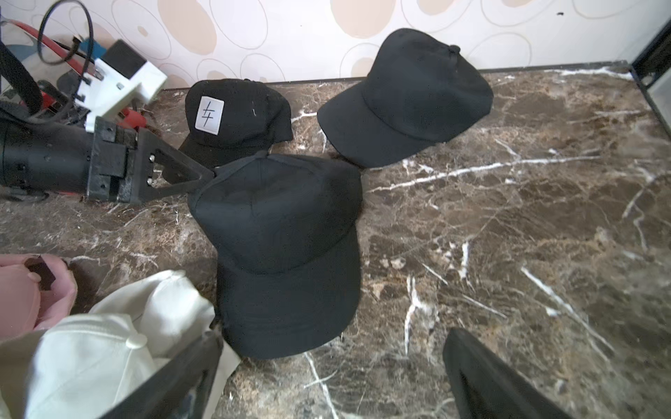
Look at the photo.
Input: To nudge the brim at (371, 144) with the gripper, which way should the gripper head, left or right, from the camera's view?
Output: Right
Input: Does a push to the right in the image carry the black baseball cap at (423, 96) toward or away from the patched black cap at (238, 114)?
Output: Away from
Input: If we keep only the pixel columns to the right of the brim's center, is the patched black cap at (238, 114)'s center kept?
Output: No
